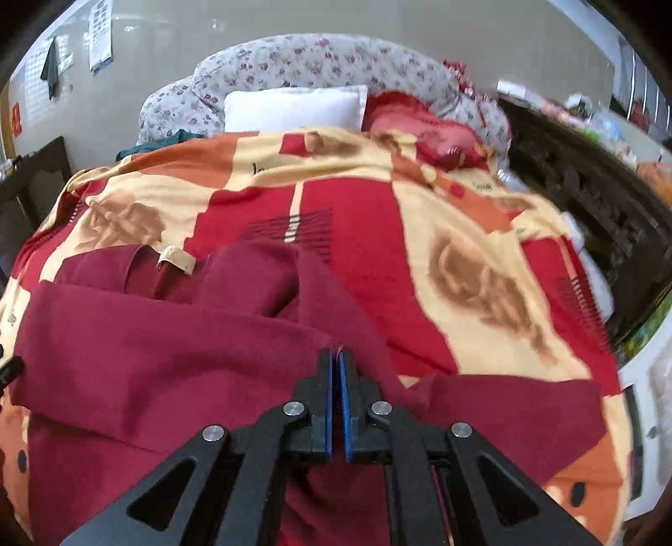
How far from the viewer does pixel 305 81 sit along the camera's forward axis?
0.571 meters

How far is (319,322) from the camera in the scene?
0.464 ft

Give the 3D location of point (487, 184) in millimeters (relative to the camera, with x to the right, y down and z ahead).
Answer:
(397, -268, 530)

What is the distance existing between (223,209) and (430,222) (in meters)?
0.272

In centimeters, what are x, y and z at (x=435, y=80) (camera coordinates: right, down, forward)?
(33.1, -66.5, 56.4)

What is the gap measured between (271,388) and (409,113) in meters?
0.788

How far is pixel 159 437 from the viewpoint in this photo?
0.362 ft

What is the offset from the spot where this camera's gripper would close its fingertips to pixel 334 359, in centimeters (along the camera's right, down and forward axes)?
(0.1, -0.4, -1.1)

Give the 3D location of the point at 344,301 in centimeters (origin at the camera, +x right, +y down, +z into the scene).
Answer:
(0.7, 0.7, 15.0)

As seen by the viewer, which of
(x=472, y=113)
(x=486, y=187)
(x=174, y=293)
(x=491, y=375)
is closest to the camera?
(x=491, y=375)

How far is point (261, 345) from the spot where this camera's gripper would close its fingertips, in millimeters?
39

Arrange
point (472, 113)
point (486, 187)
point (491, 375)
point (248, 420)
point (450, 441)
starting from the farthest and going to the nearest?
point (472, 113) → point (486, 187) → point (491, 375) → point (248, 420) → point (450, 441)

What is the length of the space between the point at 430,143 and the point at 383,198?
0.425 m

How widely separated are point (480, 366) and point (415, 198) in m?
0.229

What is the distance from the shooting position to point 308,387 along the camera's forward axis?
92mm

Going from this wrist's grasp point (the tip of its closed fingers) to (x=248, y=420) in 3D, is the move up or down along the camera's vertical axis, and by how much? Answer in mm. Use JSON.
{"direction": "down", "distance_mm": 31}

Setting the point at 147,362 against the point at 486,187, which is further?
the point at 486,187

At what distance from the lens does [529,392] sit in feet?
0.479

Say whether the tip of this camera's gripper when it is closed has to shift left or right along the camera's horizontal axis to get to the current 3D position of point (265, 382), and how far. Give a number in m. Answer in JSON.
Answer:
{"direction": "left", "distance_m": 0.037}

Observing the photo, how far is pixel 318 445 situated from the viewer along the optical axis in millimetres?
65

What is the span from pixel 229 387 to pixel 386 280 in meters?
0.169

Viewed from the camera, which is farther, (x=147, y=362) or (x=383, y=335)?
(x=383, y=335)

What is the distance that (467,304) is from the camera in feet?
0.803

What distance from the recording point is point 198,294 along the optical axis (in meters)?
0.181

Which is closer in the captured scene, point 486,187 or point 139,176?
point 139,176

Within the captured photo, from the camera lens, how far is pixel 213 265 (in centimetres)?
19.4

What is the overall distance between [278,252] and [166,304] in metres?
0.090
